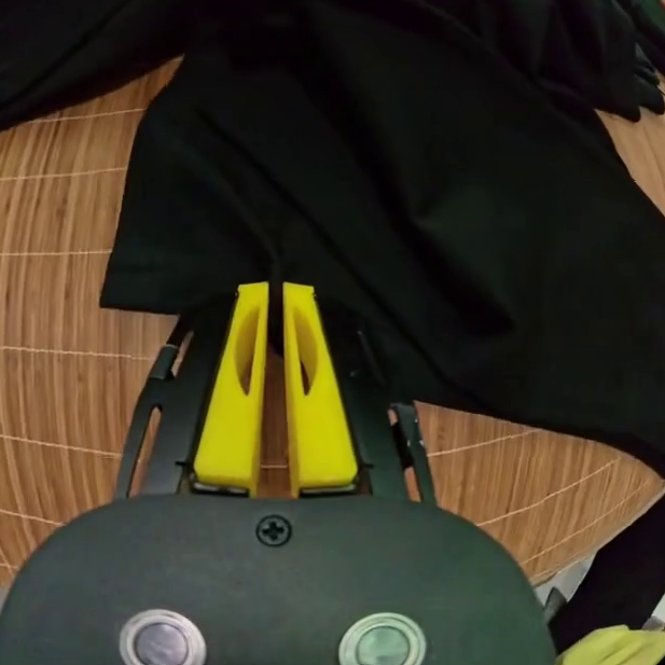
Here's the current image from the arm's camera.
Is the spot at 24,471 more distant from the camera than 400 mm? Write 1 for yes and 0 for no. 0
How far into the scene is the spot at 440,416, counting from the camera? about 238 mm
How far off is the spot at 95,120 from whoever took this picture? about 178 mm
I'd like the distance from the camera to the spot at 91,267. about 186 mm
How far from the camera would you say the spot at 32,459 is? about 165 mm
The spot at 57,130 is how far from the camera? about 162 mm
